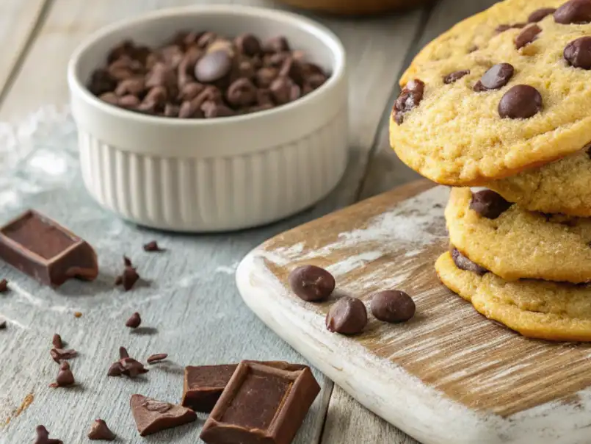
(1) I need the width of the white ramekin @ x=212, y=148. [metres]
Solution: around 0.079 m
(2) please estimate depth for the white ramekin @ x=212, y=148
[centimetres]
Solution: around 56.4 cm
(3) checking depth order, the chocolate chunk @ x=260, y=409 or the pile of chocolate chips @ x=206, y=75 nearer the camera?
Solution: the chocolate chunk
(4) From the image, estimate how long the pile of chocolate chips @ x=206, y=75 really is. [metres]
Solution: around 0.071 m
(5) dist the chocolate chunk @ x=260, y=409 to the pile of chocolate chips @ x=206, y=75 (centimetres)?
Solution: around 12.5 cm
